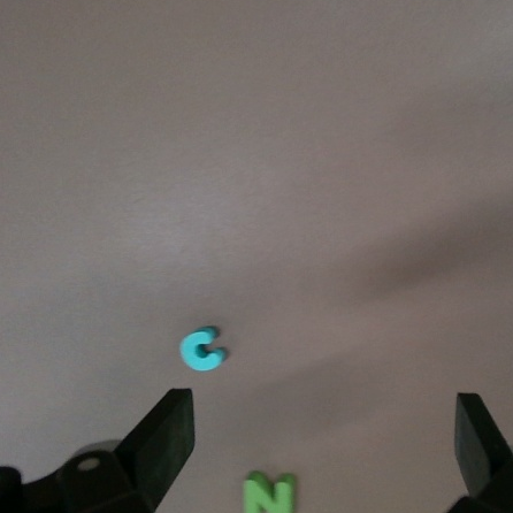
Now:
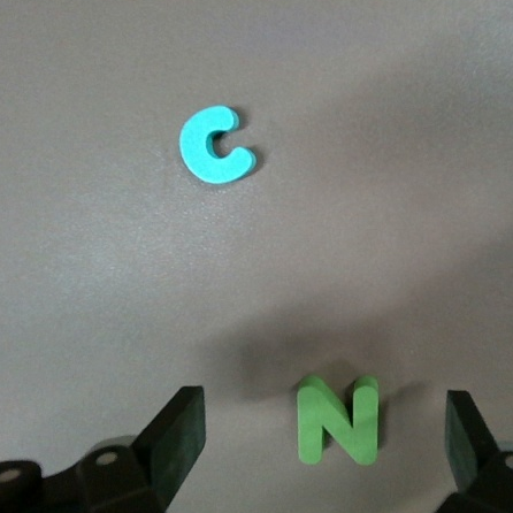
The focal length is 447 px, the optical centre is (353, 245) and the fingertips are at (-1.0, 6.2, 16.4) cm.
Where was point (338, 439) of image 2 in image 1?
[266, 510]
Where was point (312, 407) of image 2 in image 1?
[251, 492]
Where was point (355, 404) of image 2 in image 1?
[277, 492]
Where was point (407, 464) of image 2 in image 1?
out of view
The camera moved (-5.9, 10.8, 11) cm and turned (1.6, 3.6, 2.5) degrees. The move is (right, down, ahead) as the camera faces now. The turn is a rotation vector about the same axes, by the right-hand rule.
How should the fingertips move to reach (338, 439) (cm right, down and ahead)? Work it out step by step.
In image 1: (266, 510)
Lens distortion: small
With the camera's turn undone = (266, 510) rotated by (-1.6, -3.6, -2.5) degrees = (247, 535)
Shift in y = 535 - 439 = 96 px
Pixels from centre = 535 - 245 = 290 px
Depth = (focal length * move down - pixels from centre * move ahead) / shift = (447 * 10.8 - 290 * 11) / 96 = (4827.6 - 3190) / 96 = 1637.6 / 96 = 17.1 cm
Right of the camera = (x - centre x) * depth / focal length = (338 - 353) * 17.1 / 447 = -0.6 cm
Down from the camera = (y - centre y) * depth / focal length = (439 - 245) * 17.1 / 447 = 7.4 cm
From the fingertips = (right, down, depth) - fingertips = (-0.6, 7.4, 17.1) - (-1.0, 6.2, 16.4) = (0.4, 1.2, 0.7) cm
Between the fingers? maybe
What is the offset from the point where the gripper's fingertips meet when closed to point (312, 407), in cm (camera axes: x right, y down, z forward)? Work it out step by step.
In image 1: (251, 492)
Lens distortion: small
With the camera's turn undone = (251, 492) rotated by (-1.6, -3.6, -2.5) degrees = (231, 518)
Shift in y = 518 - 407 = 111 px
Pixels from centre = 518 - 245 = 273 px
Depth = (focal length * move down - pixels from centre * move ahead) / shift = (447 * 10.8 - 273 * 11) / 111 = (4827.6 - 3003) / 111 = 1824.6 / 111 = 16.4 cm
Right of the camera = (x - centre x) * depth / focal length = (312 - 353) * 16.4 / 447 = -1.5 cm
Down from the camera = (y - centre y) * depth / focal length = (407 - 245) * 16.4 / 447 = 5.9 cm
From the fingertips = (right, down, depth) - fingertips = (-1.5, 5.9, 16.4) - (-1.0, 6.2, 16.4) = (-0.5, -0.3, 0.0) cm
Between the fingers? yes
